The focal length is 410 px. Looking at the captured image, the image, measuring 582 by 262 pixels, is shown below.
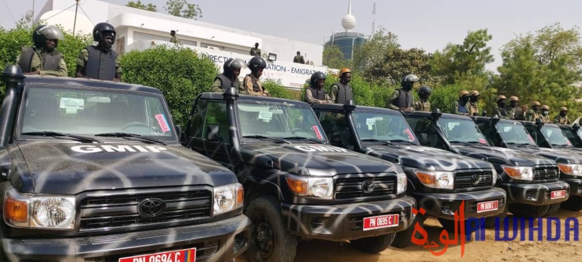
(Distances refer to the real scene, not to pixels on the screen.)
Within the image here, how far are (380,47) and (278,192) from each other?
1693 inches

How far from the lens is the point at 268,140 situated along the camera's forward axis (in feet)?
15.5

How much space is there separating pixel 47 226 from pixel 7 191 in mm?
342

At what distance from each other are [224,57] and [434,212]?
602 inches

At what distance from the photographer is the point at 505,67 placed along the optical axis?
848 inches

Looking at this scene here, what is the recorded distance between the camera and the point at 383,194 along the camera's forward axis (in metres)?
4.22

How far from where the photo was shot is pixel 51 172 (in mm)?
2564

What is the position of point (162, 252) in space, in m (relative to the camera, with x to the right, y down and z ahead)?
(-0.83, 0.78, 2.65)

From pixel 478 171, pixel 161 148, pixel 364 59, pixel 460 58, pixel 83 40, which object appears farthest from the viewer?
pixel 364 59

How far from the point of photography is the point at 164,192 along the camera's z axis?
9.14 ft

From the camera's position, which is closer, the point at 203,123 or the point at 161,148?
the point at 161,148

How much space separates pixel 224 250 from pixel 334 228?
115 cm

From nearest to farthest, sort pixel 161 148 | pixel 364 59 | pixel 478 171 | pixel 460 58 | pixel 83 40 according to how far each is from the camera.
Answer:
pixel 161 148
pixel 478 171
pixel 83 40
pixel 460 58
pixel 364 59

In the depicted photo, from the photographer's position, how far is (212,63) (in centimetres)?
1050

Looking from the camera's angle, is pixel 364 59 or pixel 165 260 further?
pixel 364 59

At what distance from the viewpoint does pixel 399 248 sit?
5.24m

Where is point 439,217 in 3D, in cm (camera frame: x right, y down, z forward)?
(182, 106, 500)

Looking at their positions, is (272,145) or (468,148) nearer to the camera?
(272,145)

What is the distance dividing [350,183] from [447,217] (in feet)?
5.66

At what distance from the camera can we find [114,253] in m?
2.47

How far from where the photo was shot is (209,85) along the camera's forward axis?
9.98 meters

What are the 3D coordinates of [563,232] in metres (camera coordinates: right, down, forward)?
(4.49, 1.67, 6.76)

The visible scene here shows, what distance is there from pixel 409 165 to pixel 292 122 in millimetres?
1581
